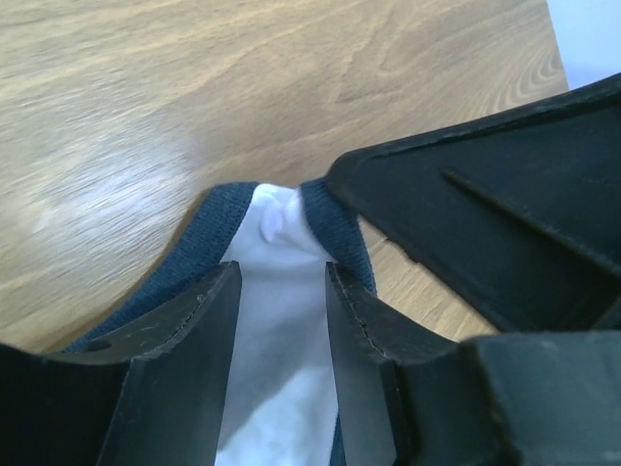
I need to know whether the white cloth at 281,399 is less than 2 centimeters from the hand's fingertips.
no

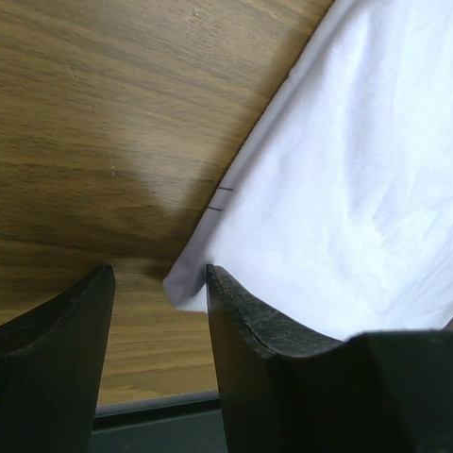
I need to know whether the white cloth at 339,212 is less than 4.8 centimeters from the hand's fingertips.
no

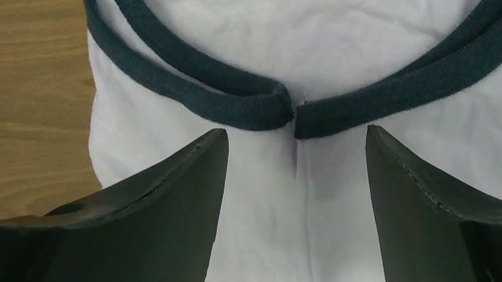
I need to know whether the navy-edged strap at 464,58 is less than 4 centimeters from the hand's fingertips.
no

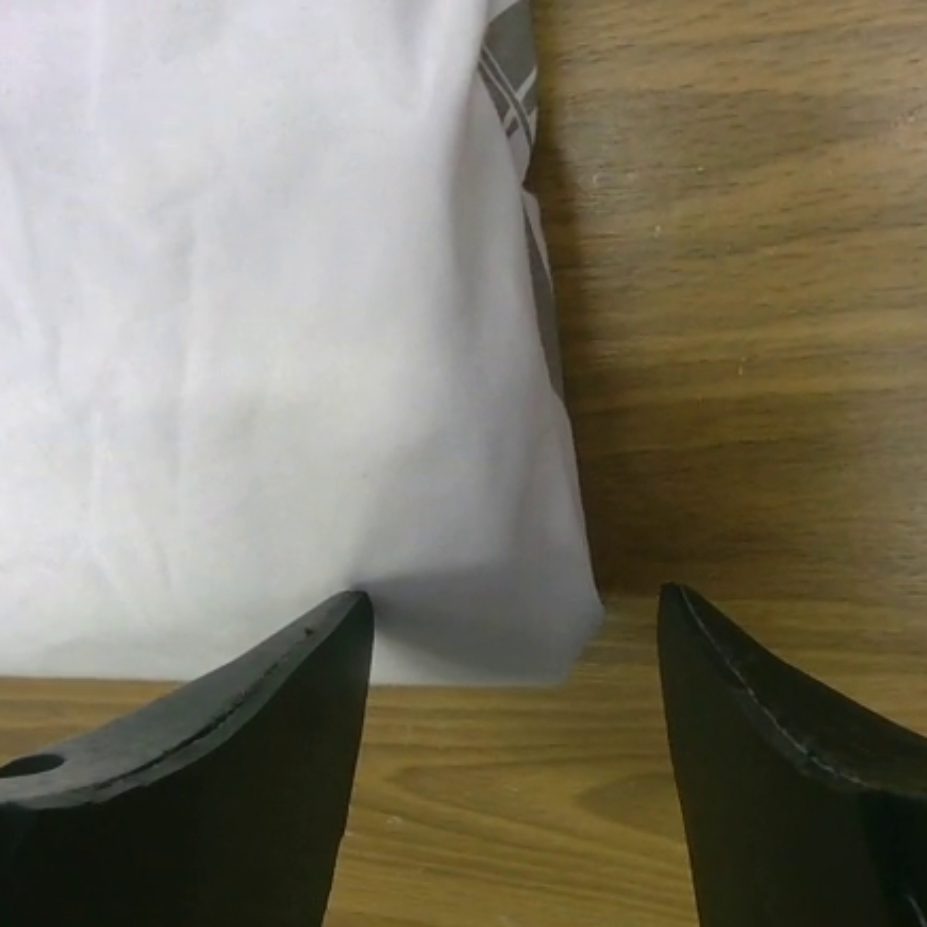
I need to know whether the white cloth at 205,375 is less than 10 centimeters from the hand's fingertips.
yes

